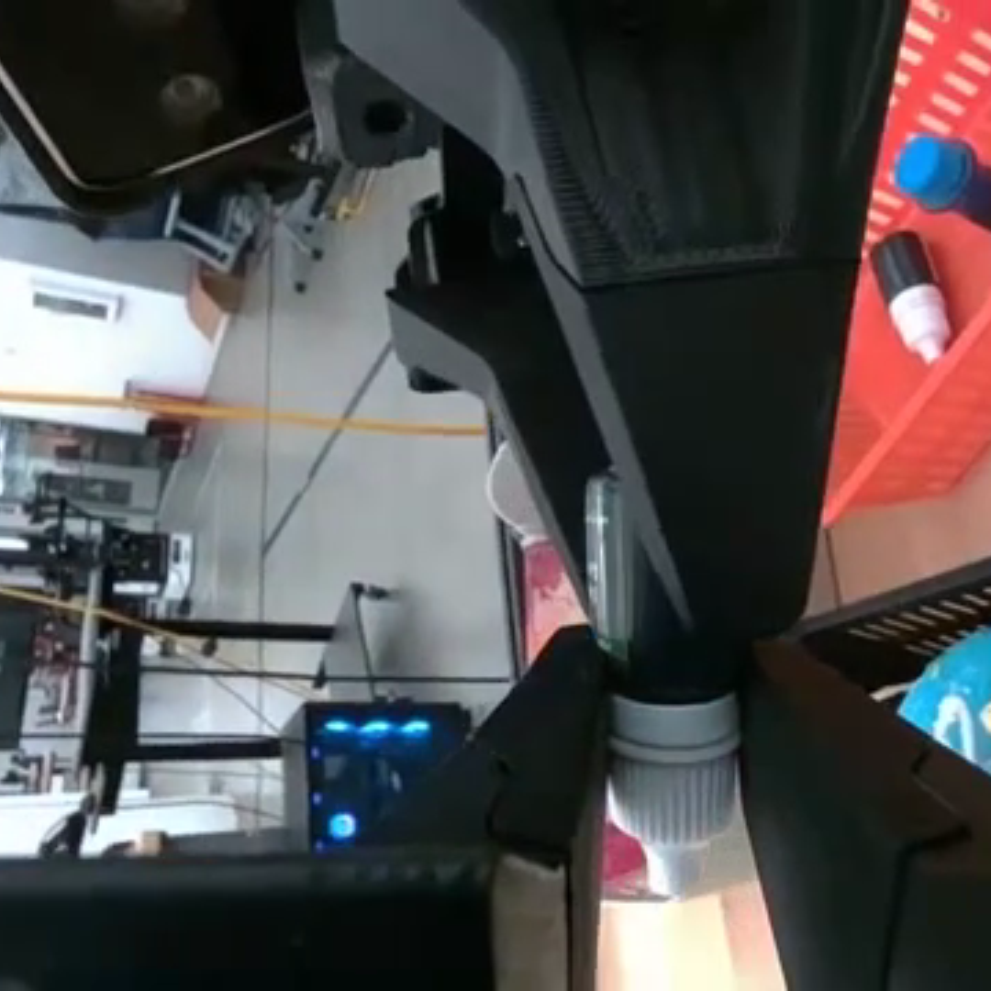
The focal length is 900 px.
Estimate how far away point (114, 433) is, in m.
5.362
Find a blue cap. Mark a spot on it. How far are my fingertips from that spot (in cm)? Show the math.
Where the fingertips would meet: at (665, 660), depth ≈ 11.0 cm
Blue cap: at (934, 169), depth ≈ 23.7 cm
Ahead = object depth - fingertip depth = 23.7 - 11.0 = 12.7 cm
Right of the fingertips ≈ 8.4 cm
Down from the fingertips ≈ -10.9 cm
Total distance = √(ahead² + right² + down²) = √(12.7² + 8.4² + (-10.9)²) = 18.7 cm
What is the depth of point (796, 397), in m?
0.085
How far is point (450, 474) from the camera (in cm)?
294.9
